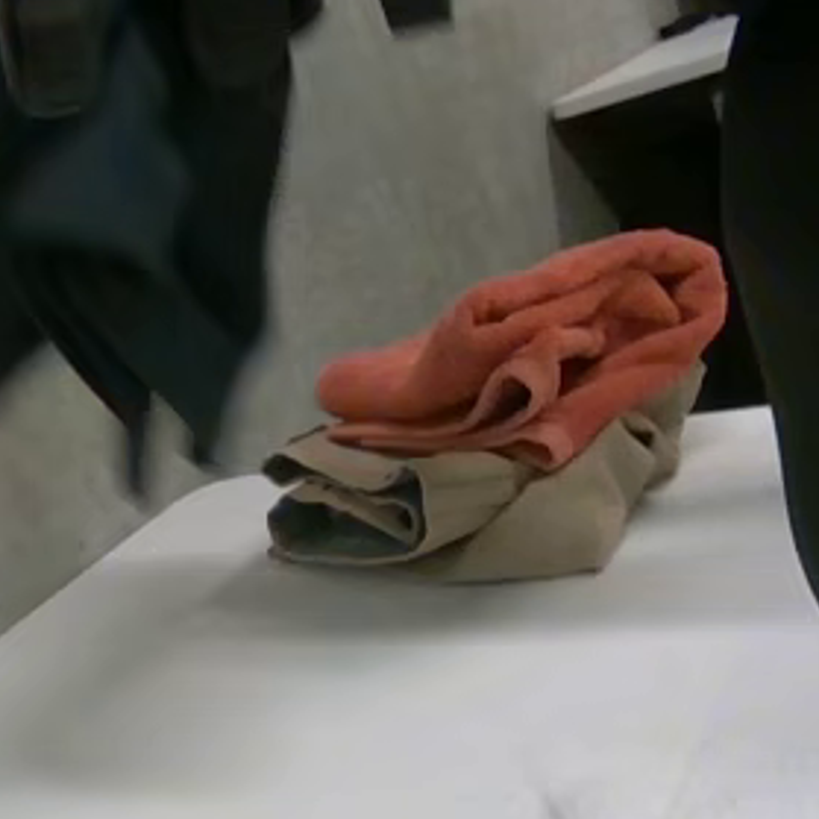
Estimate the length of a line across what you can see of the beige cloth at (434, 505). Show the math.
Actual size ≈ 25.6 cm
Opposite edges: (271, 533), (676, 464)
Size in pixels = sqrt((676 - 271)^2 + (533 - 464)^2) = 411 px
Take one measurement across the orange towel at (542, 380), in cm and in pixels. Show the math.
Actual size ≈ 10.5 cm
Opposite edges: (491, 283), (578, 449)
Size in pixels = sqrt((578 - 491)^2 + (449 - 283)^2) = 187 px
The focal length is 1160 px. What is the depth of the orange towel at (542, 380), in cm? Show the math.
Distance from the camera = focal length * actual size / size in pixels = 1160 * 10.5 / 187 = 65.1 cm
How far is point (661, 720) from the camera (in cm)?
47.6
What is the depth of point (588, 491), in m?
0.613
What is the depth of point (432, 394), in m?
0.682
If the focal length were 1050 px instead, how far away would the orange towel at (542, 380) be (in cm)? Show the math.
Distance from the camera = focal length * actual size / size in pixels = 1050 * 10.5 / 187 = 59.0 cm
